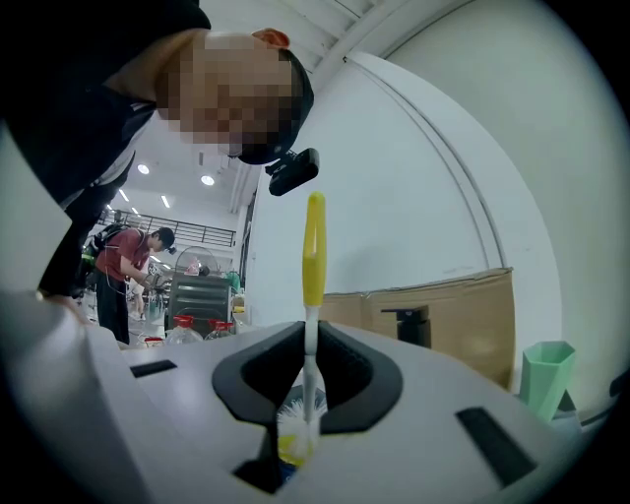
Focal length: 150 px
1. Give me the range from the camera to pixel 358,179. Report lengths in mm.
504 millimetres.
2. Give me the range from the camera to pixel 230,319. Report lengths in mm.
1048 millimetres.
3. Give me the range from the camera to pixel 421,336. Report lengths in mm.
167 millimetres.
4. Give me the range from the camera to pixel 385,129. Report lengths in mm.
416 millimetres.
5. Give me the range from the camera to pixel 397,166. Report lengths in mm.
374 millimetres.
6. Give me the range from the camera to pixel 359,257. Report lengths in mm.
451 millimetres.
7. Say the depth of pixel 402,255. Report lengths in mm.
337 millimetres.
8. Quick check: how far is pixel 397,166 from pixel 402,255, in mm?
262 millimetres.
